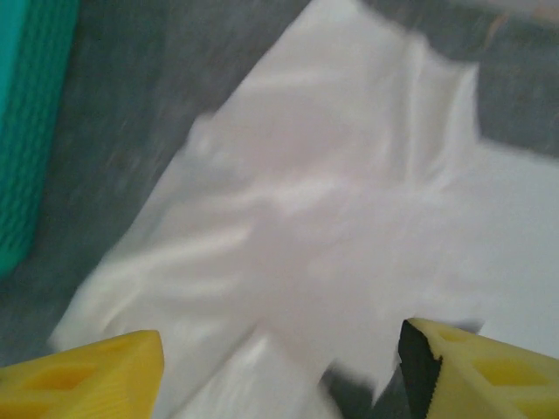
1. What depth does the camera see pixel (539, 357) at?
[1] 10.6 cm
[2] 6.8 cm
2
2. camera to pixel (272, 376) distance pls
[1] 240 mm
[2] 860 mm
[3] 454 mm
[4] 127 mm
1
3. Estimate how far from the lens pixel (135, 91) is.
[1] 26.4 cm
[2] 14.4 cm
1
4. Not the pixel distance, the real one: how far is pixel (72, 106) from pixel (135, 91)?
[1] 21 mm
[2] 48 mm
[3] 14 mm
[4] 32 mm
2
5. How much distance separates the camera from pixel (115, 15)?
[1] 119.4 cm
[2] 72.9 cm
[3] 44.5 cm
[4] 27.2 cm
4
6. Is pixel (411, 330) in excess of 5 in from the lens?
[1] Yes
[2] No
2
